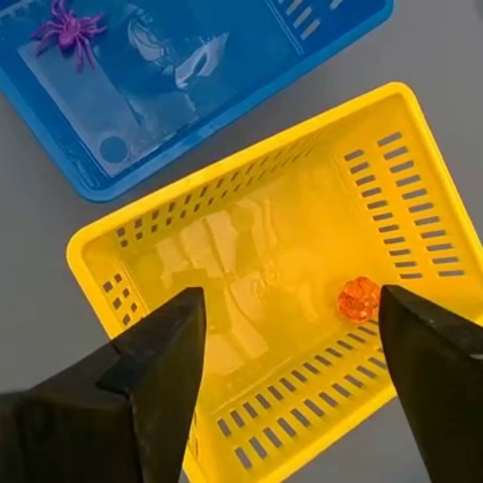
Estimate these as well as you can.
> What's the straight-line gap from fingertip to the yellow tray at x=328, y=207? Reply in plain English.
Around 5.2 in, I'd say.
> Do you know how far the fingertips are from the purple spider? Reply in plain English.
The purple spider is 6.7 in away.
> Say whether the blue tray at x=196, y=55 is left of the gripper.
Yep
> The blue tray at x=196, y=55: how far in front of the fingers, along the direction the hand points? Reply in plain English.
Approx. 5.4 in.
> Should the arm shift up or down, in the image from its camera, to be aimed at the blue tray at x=196, y=55? Reply in plain English.
In the picture, up.
